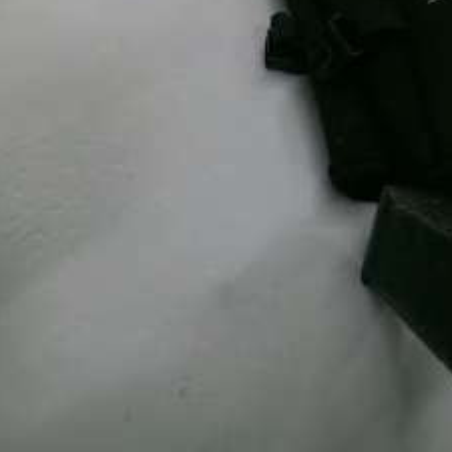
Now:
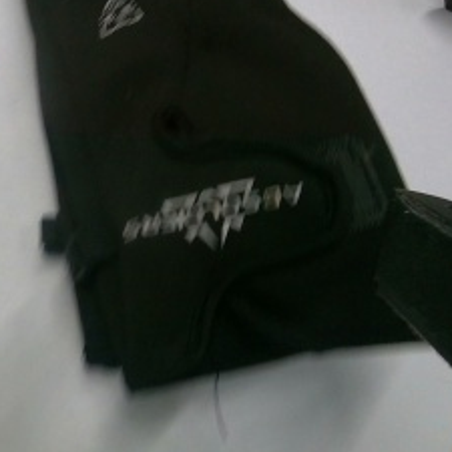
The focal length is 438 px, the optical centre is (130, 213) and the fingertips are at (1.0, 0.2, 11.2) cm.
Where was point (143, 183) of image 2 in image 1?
out of view
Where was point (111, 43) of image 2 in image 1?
out of view
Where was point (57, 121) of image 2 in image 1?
out of view
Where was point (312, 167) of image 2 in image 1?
out of view
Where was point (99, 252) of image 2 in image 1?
[389, 19]
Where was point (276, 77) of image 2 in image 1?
out of view
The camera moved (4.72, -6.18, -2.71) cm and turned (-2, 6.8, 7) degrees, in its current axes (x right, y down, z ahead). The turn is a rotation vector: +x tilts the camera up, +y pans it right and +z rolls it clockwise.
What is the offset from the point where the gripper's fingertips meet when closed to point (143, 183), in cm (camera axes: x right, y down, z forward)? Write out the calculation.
Same point in image 1: out of view, so can't triangulate
Estimated depth ≈ 13.0 cm
Right of the camera = (x − centre x) × depth ÷ focal length = (143 − 130) × 13.0 ÷ 438 = 0.4 cm
Down from the camera = (y − centre y) × depth ÷ focal length = (183 − 213) × 13.0 ÷ 438 = -0.9 cm
Offset = (right, down, depth) − fingertips = (0.4, -0.9, 13.0) − (1.0, 0.2, 11.2) = (-0.6, -1.1, 1.8) cm
Between the fingers? no
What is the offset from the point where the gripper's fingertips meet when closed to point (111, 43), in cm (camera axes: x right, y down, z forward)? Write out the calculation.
Same point in image 1: out of view, so can't triangulate
Estimated depth ≈ 15.1 cm
Right of the camera = (x − centre x) × depth ÷ focal length = (111 − 130) × 15.1 ÷ 438 = -0.7 cm
Down from the camera = (y − centre y) × depth ÷ focal length = (43 − 213) × 15.1 ÷ 438 = -5.9 cm
Offset = (right, down, depth) − fingertips = (-0.7, -5.9, 15.1) − (1.0, 0.2, 11.2) = (-1.7, -6.1, 3.9) cm
Between the fingers? no
